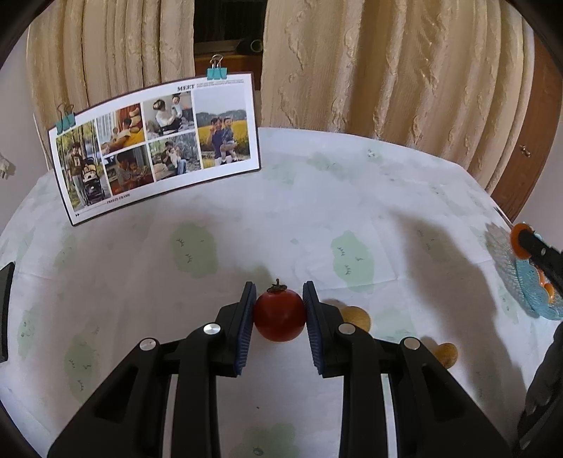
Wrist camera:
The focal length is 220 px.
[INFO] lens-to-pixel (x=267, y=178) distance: 288 mm
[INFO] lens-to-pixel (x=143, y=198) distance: 242 mm
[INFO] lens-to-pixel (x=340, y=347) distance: 69 mm
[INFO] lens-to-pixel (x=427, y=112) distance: 475 mm
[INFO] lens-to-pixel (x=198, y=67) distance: 448 mm
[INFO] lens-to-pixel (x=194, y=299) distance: 162 mm
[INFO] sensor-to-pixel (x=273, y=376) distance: 126 mm
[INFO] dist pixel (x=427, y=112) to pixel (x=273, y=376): 745 mm
